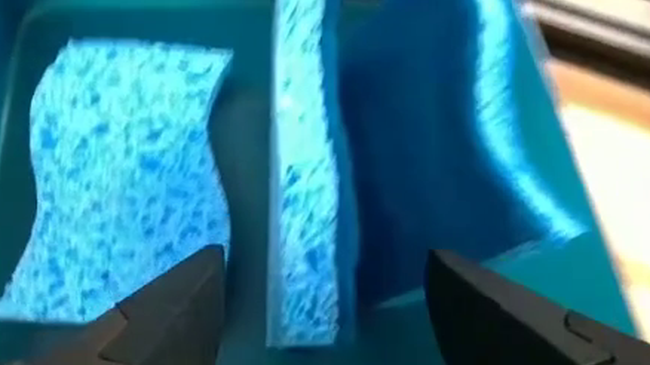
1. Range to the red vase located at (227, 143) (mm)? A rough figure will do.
I don't see any red vase in this image.
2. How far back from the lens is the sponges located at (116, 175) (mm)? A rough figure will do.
It's roughly 157 mm from the lens.
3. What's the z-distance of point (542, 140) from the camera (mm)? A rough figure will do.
Around 130 mm.
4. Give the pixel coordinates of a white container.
The camera can't see the white container from here.
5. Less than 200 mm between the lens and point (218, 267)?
Yep
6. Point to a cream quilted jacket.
I'd need a view that shows the cream quilted jacket, and this one doesn't.
